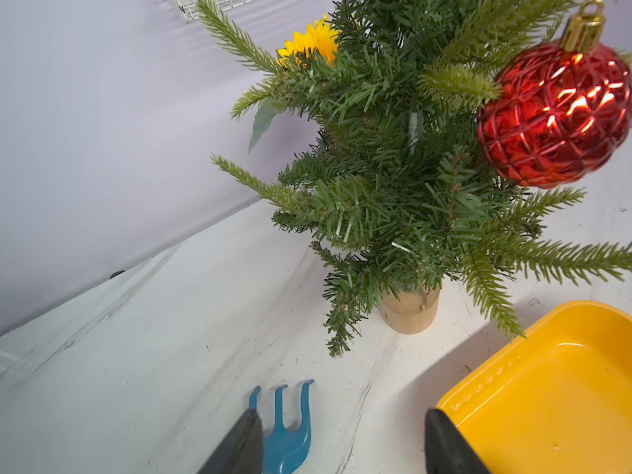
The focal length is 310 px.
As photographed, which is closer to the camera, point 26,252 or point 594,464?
point 594,464

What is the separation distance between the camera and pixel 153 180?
0.551 meters

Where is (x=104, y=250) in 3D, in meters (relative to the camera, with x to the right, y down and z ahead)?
(-0.354, 0.023, 0.577)

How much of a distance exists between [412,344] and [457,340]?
0.055 m

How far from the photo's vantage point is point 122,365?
45.7cm

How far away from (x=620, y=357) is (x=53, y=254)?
77.9cm

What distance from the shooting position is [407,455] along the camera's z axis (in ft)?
1.016

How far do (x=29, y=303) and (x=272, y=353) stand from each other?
0.441 m

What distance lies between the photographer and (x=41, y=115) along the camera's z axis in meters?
0.446

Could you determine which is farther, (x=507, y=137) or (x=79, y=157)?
(x=79, y=157)

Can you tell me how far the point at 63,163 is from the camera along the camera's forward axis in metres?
0.485

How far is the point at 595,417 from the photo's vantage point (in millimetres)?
286

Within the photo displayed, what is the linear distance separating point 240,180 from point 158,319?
380mm

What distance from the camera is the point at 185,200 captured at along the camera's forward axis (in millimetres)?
593

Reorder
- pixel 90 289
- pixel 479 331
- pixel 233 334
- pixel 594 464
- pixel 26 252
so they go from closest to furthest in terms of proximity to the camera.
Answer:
pixel 594 464 < pixel 479 331 < pixel 233 334 < pixel 26 252 < pixel 90 289

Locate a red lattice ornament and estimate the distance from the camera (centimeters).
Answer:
(558, 114), 11.5 centimeters

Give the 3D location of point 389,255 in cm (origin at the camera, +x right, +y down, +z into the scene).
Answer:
(4.7, 1.1, 19.4)

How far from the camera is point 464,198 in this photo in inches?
6.38
